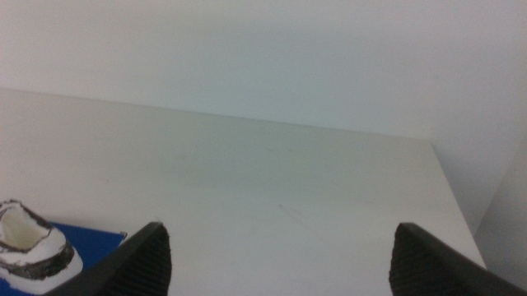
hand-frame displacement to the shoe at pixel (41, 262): left by 20.2 cm, down by 13.8 cm and forward by 17.2 cm
